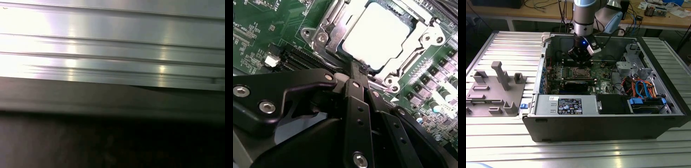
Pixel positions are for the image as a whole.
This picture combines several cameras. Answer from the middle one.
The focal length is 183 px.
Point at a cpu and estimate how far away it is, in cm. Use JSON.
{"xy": [376, 36], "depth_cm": 14.1}
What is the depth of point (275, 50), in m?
0.136
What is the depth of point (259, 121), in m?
0.065
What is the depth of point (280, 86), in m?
0.084
